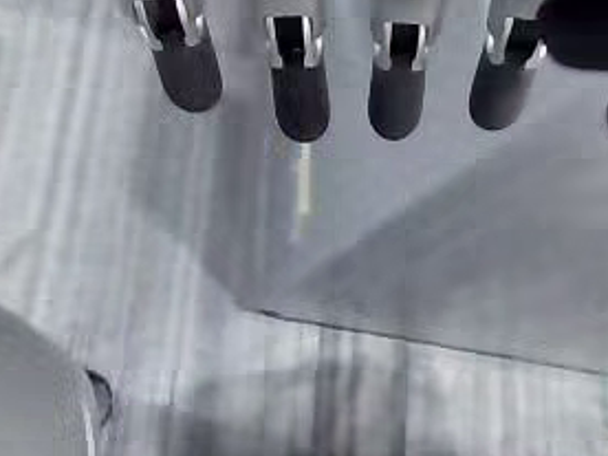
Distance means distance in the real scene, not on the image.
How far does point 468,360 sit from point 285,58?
23.47 inches

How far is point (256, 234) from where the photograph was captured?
0.666 meters

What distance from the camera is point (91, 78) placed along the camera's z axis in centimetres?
65.7

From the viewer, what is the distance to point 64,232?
61.2cm

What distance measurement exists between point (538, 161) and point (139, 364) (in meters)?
0.408

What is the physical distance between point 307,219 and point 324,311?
3.64 inches

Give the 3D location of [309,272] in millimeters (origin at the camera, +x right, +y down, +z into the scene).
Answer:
(6, 36, 564)

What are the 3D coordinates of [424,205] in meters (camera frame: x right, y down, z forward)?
(0.071, -0.013, 0.389)

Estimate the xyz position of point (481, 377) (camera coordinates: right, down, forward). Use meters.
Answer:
(0.191, 0.162, 0.699)

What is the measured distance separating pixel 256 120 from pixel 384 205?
0.299 m

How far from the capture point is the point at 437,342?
68.0cm

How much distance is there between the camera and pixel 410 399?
0.670 m

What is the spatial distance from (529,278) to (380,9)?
0.362 metres

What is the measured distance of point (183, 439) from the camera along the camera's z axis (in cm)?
59.7

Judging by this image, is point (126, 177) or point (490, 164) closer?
point (490, 164)

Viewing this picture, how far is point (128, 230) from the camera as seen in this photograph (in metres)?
0.630

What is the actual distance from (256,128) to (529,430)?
435 mm

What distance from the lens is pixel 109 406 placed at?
0.586 m

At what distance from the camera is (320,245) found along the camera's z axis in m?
0.550
